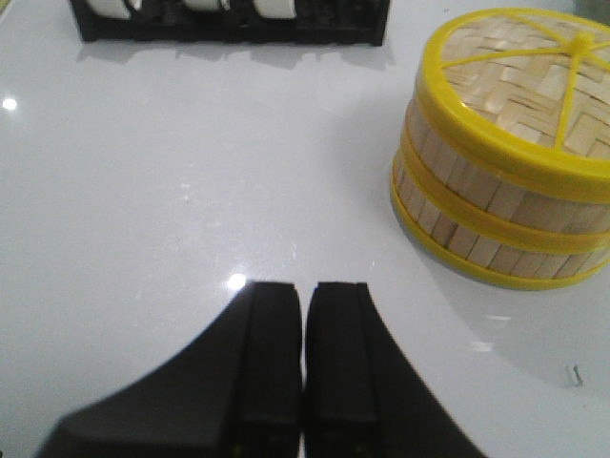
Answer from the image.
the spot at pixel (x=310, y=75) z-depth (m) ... 0.60
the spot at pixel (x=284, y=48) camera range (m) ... 0.63
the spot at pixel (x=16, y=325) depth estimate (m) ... 0.36
